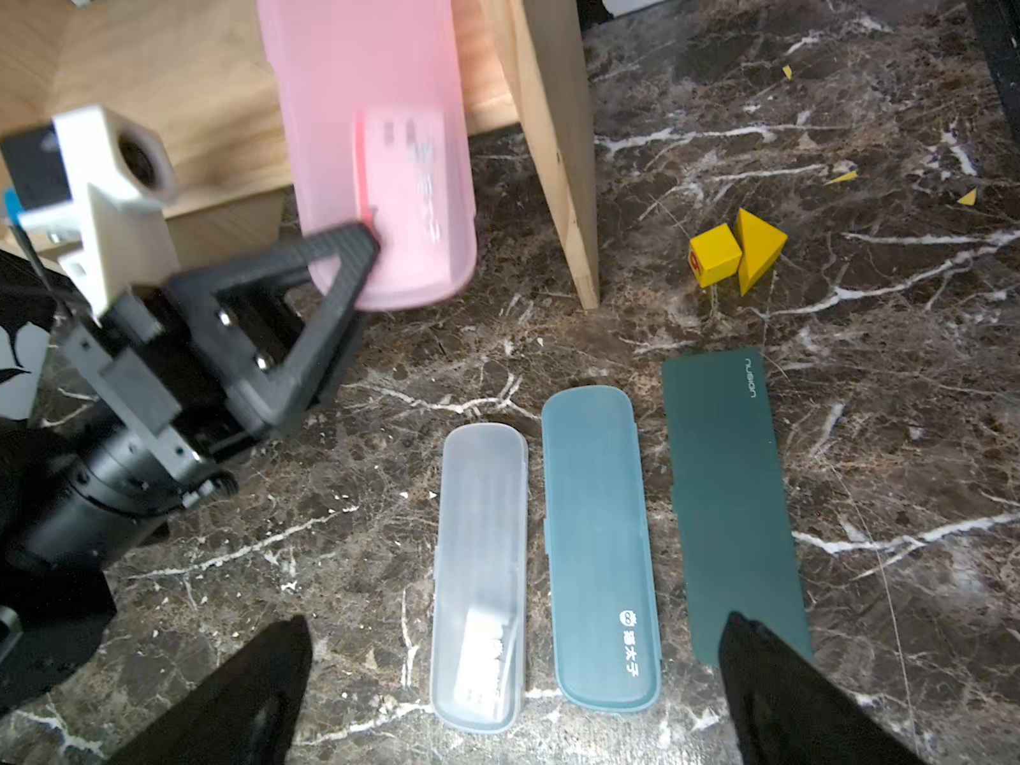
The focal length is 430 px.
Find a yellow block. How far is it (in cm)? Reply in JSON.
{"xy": [713, 248], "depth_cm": 33.4}
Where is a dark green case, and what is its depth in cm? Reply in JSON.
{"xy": [729, 503], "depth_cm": 29.7}
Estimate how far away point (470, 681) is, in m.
0.344
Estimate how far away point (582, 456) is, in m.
0.346
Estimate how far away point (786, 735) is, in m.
0.073
